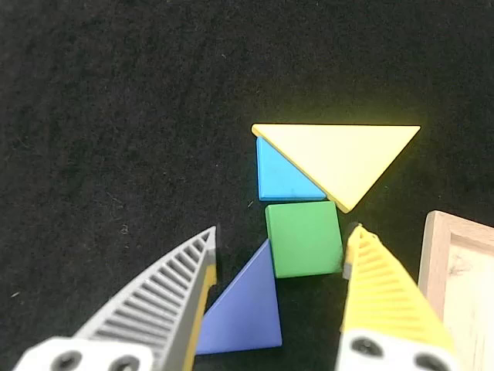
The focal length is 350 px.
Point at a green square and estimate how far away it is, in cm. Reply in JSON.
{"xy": [303, 239], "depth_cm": 17.1}
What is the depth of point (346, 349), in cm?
7.2
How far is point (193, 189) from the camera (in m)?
0.184
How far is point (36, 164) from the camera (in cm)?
18.0
